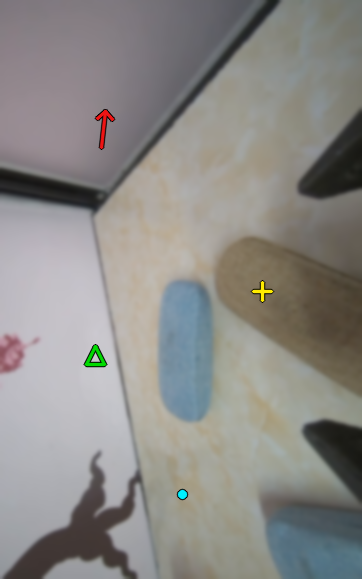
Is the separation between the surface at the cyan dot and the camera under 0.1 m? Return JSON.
{"answer": false}
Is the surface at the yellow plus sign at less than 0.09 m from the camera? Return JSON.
{"answer": false}
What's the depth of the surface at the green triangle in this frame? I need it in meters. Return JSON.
{"answer_m": 0.443}
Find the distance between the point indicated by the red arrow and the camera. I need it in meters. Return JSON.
{"answer_m": 0.340}
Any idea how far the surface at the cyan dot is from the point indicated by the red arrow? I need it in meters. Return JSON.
{"answer_m": 0.558}
